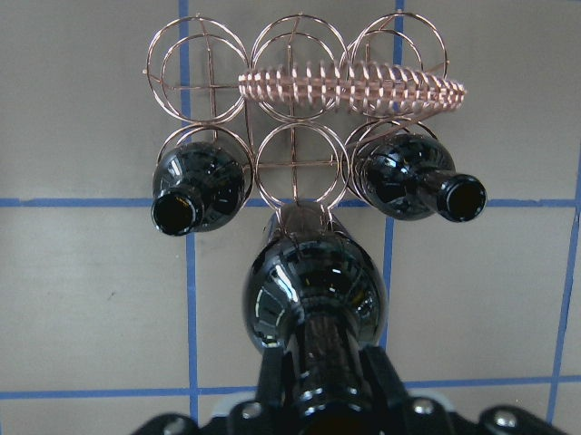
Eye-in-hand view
[request] please estimate depth for the point at (251, 120)
Reply in plain English.
[reply] 0.474 m, roughly.
[request] How far would I have to move to get from the point at (251, 120) to the point at (536, 255) in a straight line? Reply in plain English.
[reply] Roughly 0.393 m in a straight line.
[request] Which has the larger depth value, the point at (4, 322) or the point at (249, 92)? Reply in plain English.
[reply] It would be the point at (4, 322).
[request] Which one is more in the foreground, the point at (142, 367) or the point at (413, 181)? Reply in plain English.
[reply] The point at (413, 181) is in front.
[request] The point at (182, 48) and the point at (536, 255): which one is nearer to the camera? Reply in plain English.
[reply] The point at (182, 48), by the look of it.
[request] dist the point at (249, 92) to the point at (413, 181)? Reply in plain English.
[reply] 0.183 m
[request] distance from the point at (182, 48) to the point at (142, 367)? Reply in plain English.
[reply] About 0.382 m apart.
